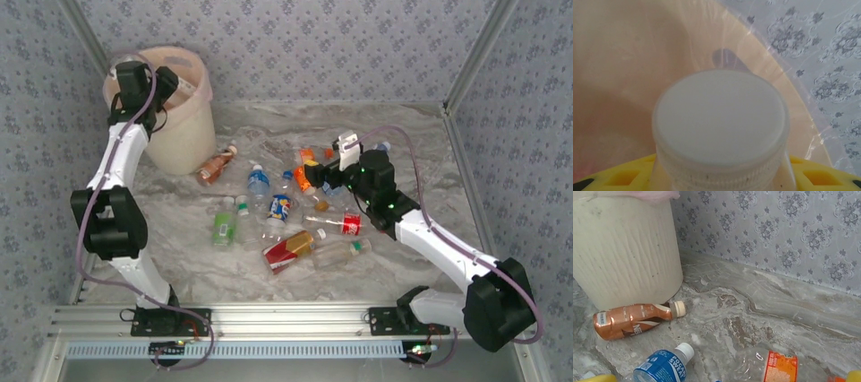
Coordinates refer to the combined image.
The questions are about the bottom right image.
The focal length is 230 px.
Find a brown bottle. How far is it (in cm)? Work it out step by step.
Location: (629, 321)
Edge pixels: (594, 329), (685, 306)
Size in pixels = √((685 − 594)² + (329 − 306)²) = 94 px
True size ≈ 16.4 cm
Distance = focal length × true size / size in pixels = 230 × 16.4 / 94 = 40.1 cm
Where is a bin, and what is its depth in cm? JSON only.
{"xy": [612, 244], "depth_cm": 36.9}
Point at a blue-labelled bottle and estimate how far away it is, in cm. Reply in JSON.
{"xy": [661, 374], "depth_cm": 30.4}
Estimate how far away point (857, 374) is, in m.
0.09
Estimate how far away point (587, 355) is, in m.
0.42
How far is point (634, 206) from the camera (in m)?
0.35
